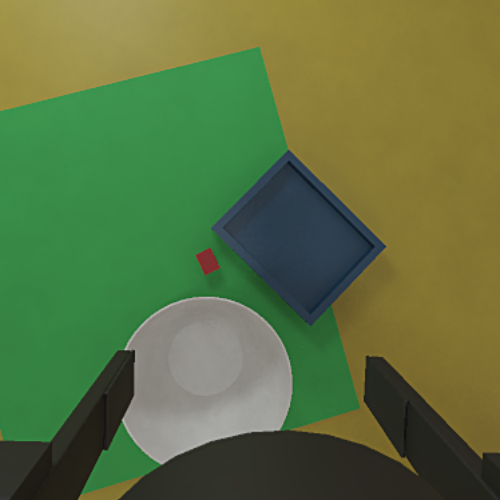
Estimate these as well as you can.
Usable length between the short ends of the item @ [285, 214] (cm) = 12.6 centimeters
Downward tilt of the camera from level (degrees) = 84°
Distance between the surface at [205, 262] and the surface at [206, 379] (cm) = 12.1 centimeters
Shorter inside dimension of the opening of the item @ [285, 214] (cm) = 9.8 centimeters
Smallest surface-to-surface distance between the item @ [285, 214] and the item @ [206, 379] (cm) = 4.3 centimeters
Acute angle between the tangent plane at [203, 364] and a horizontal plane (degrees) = 0°
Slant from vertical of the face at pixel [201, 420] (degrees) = 31°
